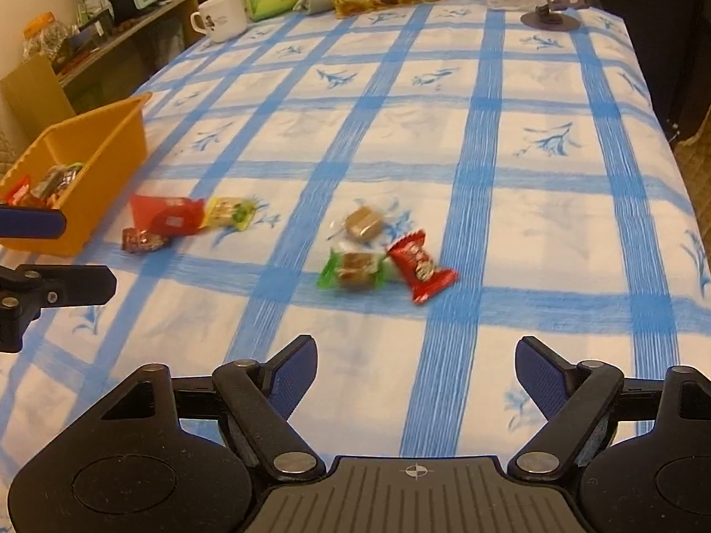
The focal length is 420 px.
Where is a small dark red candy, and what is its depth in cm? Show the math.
Location: (421, 274)
Opposite edges: (401, 237), (438, 291)
Size in pixels = √((438 - 401)² + (291 - 237)²) = 65 px
Physical size ≈ 3.8 cm
Distance = focal length · physical size / size in pixels = 420 · 3.8 / 65 = 24.6 cm
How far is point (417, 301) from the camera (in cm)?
23.8
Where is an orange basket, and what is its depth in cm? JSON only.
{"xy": [101, 182], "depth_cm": 32.2}
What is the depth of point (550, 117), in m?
0.348
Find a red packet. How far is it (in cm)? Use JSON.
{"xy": [162, 216], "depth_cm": 27.7}
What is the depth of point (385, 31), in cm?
53.4
